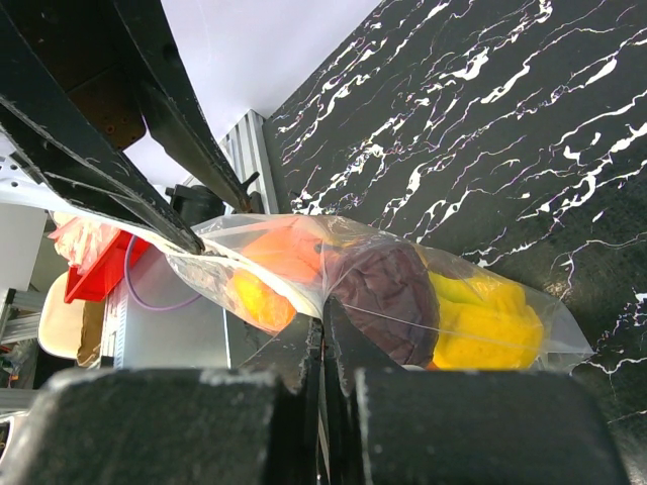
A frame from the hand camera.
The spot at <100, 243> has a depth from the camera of 87.8 cm.
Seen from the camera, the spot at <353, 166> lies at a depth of 51.3 cm.
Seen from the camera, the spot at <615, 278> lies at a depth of 28.4 cm.
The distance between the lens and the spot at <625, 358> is 26.6 cm.
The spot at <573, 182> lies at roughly 32.3 cm from the camera.
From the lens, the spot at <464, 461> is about 3.3 cm away.
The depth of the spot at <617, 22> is 34.1 cm.
